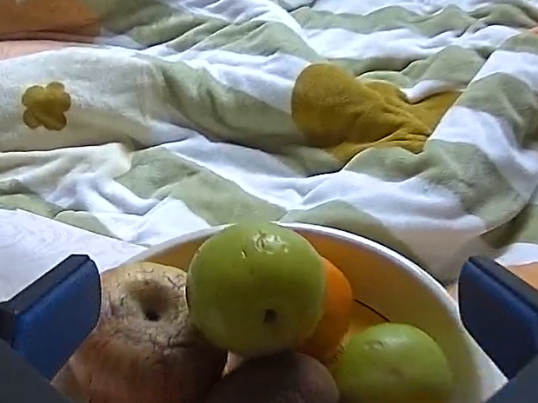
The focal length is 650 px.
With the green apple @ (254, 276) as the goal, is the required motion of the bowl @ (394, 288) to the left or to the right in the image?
left
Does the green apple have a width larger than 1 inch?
yes
